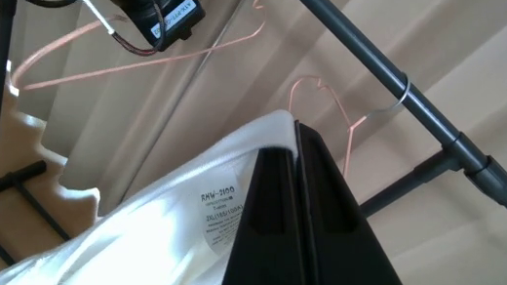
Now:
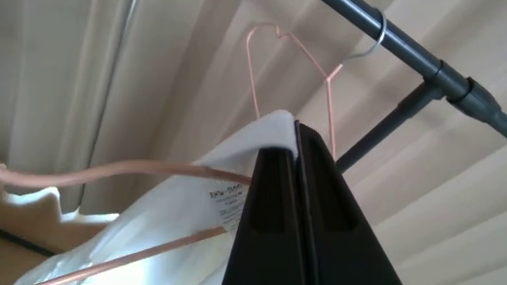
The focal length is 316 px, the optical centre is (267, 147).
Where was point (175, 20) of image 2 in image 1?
[241, 66]
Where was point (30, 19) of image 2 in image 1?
[131, 43]
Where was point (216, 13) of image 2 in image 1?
[277, 66]
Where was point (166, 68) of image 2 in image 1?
[222, 105]
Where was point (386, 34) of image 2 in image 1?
[408, 96]
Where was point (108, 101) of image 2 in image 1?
[167, 123]
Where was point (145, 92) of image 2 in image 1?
[200, 122]
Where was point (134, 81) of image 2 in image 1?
[193, 110]
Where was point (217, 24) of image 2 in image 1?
[275, 76]
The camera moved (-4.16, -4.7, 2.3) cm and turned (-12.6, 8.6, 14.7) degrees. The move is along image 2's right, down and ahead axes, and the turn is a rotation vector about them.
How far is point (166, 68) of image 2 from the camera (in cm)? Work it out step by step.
Same point in image 1: (222, 105)
Lens distortion: small
Corrected for the turn = (222, 105) rotated by (12.6, -8.6, -14.7) degrees = (149, 49)
Disparity in y = 49 - 68 = -19 px
Pixels from centre = 49 - 147 = -98 px
Depth = (focal length * move down - pixels from centre * move ahead) / disparity = (316 * (-4.7) - (-98) * 2.3) / (-19) = (-1485.2 - (-225.4)) / (-19) = -1259.8 / (-19) = 66.3 cm
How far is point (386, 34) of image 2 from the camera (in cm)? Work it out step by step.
Same point in image 1: (408, 96)
Lens distortion: small
Corrected for the turn = (408, 96) rotated by (12.6, -8.6, -14.7) degrees = (336, -4)
Disparity in x = 336 - 386 = -50 px
Pixels from centre = 336 - 267 = 69 px
Depth = (focal length * move right - pixels from centre * move ahead) / disparity = (316 * (-4.16) - 69 * 2.3) / (-50) = (-1314.56 - 158.7) / (-50) = -1473.26 / (-50) = 29.5 cm
